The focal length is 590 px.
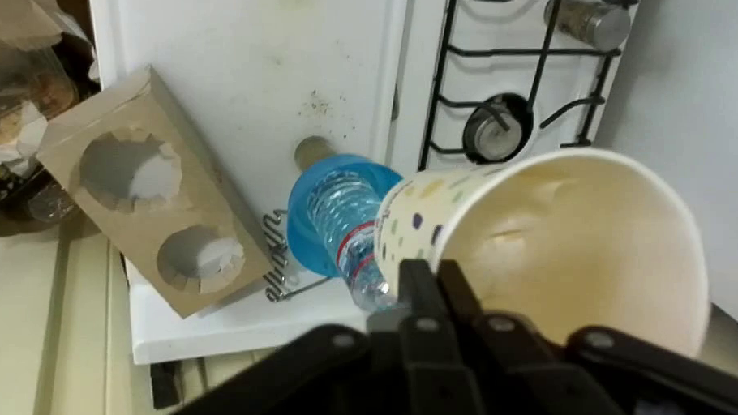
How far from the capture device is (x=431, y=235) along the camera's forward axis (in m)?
0.181

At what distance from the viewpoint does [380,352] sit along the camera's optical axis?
125mm

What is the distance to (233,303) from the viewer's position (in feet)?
2.141

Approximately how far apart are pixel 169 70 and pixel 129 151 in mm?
84

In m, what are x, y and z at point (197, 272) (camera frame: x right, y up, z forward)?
(-0.176, -0.067, 0.595)

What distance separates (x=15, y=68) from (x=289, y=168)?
1.177 ft

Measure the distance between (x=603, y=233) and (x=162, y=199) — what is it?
1.337 ft

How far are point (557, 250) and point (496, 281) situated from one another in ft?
0.093

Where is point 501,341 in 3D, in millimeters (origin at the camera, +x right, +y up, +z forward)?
(27, -27, 122)

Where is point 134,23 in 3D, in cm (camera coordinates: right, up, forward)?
(-20.2, 15.9, 50.6)

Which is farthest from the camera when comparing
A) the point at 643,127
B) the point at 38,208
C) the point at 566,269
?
the point at 643,127

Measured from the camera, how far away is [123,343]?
0.673 metres

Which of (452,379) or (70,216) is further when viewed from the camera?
(70,216)

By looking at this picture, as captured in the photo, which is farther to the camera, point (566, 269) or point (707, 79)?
point (707, 79)

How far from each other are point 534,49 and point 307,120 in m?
0.282

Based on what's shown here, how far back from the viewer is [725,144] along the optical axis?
2.415ft

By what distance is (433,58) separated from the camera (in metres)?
0.678

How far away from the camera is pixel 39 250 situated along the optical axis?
80.3cm

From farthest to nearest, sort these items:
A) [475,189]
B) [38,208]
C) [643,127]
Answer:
[643,127]
[38,208]
[475,189]

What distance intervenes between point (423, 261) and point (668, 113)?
741 mm

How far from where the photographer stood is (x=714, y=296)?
0.764 m

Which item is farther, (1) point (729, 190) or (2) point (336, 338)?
(1) point (729, 190)

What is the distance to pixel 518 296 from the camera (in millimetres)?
241
